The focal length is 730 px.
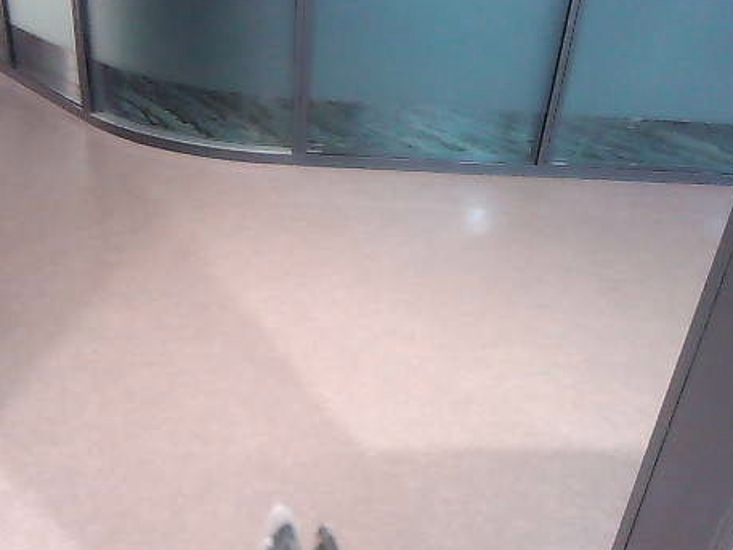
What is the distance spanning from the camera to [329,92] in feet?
8.491

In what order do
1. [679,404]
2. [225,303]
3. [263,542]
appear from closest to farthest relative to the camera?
[679,404], [263,542], [225,303]

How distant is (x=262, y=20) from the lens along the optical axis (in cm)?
246.1

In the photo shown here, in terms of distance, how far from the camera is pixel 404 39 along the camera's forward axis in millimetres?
2514

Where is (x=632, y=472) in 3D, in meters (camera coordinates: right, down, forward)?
(0.515, 0.382, 1.417)

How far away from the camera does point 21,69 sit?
3.070 metres

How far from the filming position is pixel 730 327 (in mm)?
380

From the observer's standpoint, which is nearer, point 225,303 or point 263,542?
point 263,542

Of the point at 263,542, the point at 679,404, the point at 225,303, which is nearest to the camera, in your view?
the point at 679,404

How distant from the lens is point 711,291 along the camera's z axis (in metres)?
0.395

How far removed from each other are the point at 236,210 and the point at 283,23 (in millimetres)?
701

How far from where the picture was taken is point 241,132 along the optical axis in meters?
2.650

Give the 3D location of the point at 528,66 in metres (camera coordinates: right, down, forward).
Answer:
(0.578, -0.745, 2.590)

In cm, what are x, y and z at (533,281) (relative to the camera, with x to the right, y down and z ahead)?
(46.8, 1.8, 203.8)

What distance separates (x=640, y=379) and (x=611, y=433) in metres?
0.230

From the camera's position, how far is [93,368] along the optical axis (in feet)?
5.082

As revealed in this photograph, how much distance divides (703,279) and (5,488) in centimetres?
185.0

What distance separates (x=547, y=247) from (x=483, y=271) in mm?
290

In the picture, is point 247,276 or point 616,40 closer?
point 247,276

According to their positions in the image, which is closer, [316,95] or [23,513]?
[23,513]

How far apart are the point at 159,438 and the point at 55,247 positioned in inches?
32.57

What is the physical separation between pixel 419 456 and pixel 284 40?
1.633 meters

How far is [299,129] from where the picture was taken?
2636 mm
